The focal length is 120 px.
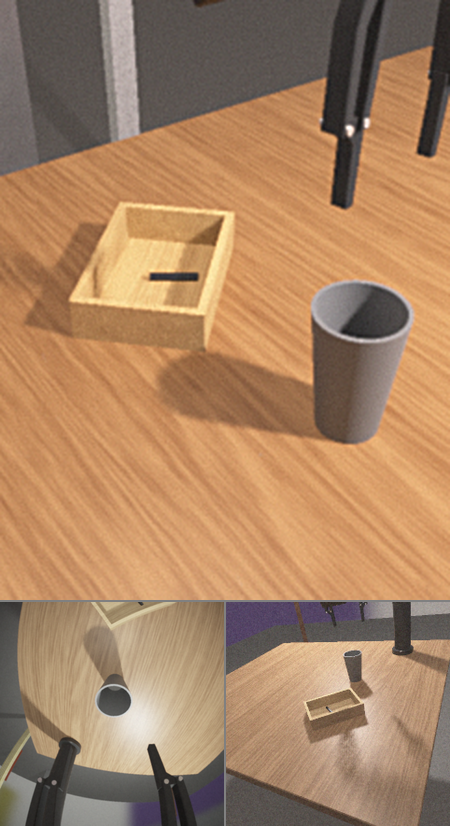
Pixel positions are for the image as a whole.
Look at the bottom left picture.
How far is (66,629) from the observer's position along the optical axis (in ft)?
0.696

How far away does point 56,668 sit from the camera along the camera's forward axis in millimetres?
268

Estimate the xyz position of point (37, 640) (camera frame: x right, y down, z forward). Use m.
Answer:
(-0.192, -0.190, 0.221)

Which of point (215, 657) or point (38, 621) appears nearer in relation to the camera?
point (38, 621)

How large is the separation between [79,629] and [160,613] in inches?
7.41

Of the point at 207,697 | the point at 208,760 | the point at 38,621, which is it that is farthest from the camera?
the point at 208,760

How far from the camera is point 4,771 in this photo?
0.644m

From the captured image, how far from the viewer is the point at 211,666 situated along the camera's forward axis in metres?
0.233

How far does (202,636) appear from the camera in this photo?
193mm

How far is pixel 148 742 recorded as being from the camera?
0.405 metres

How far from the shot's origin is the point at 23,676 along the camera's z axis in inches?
10.93

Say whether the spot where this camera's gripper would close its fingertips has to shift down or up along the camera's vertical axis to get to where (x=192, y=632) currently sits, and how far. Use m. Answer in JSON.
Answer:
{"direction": "up", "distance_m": 0.238}

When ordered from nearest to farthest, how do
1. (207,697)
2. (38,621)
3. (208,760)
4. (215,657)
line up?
1. (38,621)
2. (215,657)
3. (207,697)
4. (208,760)

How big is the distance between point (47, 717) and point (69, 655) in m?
0.221

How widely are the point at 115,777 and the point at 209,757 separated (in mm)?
2012

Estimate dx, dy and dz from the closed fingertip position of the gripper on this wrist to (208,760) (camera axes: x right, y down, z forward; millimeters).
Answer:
(577, 241, 376)

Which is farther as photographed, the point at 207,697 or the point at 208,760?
the point at 208,760

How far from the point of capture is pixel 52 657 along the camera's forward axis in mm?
250

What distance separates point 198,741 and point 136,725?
1.009 feet

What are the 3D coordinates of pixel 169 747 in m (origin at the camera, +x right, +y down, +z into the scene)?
(0.227, 0.132, 0.420)

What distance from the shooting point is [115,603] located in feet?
0.572

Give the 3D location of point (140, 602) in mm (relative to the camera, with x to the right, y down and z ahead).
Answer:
(60, -233, 165)

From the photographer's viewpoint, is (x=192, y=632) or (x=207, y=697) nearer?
(x=192, y=632)

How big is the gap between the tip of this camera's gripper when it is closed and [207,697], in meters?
0.359

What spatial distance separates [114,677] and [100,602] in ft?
0.589

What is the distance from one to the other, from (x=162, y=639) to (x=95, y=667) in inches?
6.80

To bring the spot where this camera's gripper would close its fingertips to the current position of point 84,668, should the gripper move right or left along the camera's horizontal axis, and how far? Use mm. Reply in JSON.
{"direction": "left", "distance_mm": 65}
